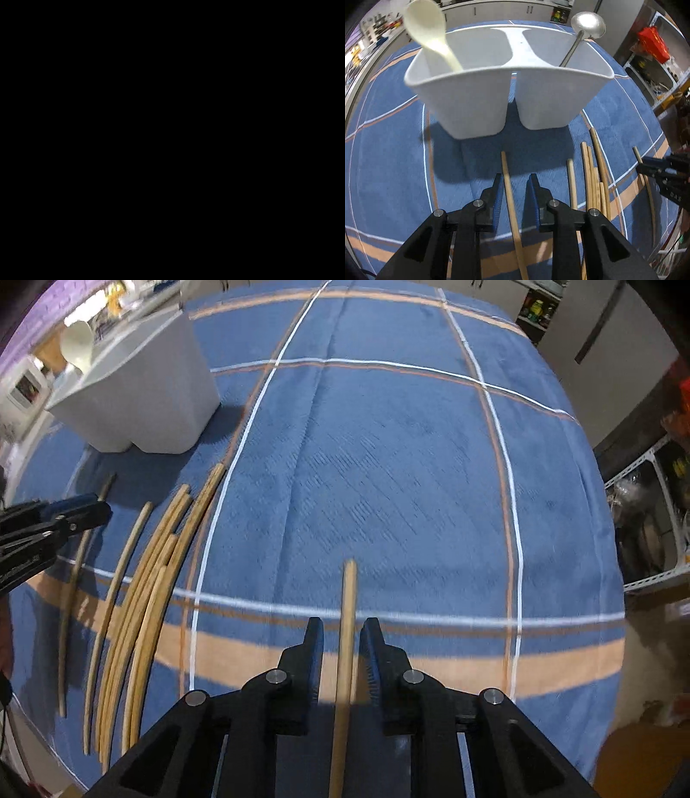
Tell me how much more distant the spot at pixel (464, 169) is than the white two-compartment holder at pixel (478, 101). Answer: around 4.2 centimetres
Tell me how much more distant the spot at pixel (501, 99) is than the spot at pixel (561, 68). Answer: around 2.6 centimetres
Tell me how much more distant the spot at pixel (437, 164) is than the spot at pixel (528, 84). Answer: around 3.7 centimetres
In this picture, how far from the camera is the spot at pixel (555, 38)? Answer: around 10.2 centimetres
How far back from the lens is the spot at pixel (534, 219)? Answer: around 11.8 centimetres
